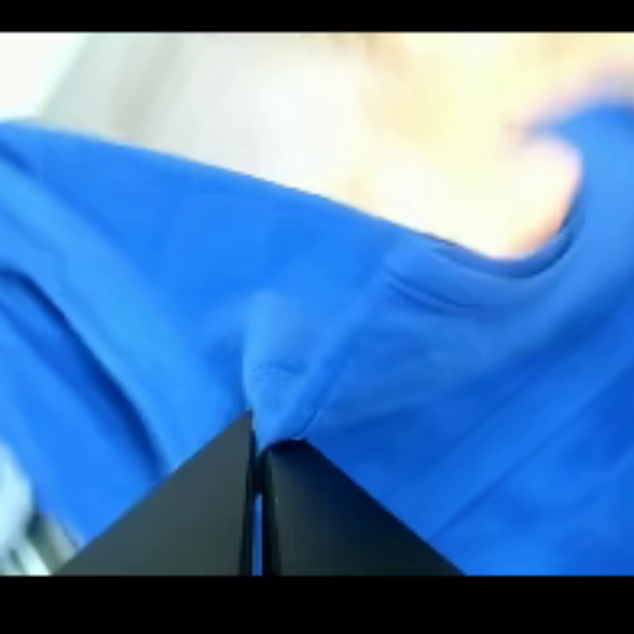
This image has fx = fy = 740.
1. Between the spot at (92, 118) and the spot at (17, 522), which is at greater depth?
Looking at the spot at (92, 118) and the spot at (17, 522), the one further back is the spot at (92, 118).
2. Distance of the spot at (250, 147) relative to the spot at (253, 150) in cm?
From the spot at (253, 150) to the spot at (250, 147) it is 0.6 centimeters.
3. Checking: how far is the spot at (195, 121) from my camera right now in cm?
The photo places the spot at (195, 121) at a depth of 68.0 centimeters.
4. Please compute the straight-line distance between the spot at (92, 118) and the spot at (163, 88). Give it in cm.
The real-world distance between the spot at (92, 118) and the spot at (163, 88) is approximately 9.6 centimeters.
5. Straight-line distance, the spot at (195, 121) to the spot at (17, 522) in cm?
The real-world distance between the spot at (195, 121) and the spot at (17, 522) is approximately 39.2 centimeters.
6. Depth reading at the spot at (253, 150) in cm?
From the lens, the spot at (253, 150) is about 62.6 centimeters away.
7. From where this photo was taken, how far away is the spot at (279, 156) in cm?
From where the picture was taken, the spot at (279, 156) is about 60.8 centimeters away.
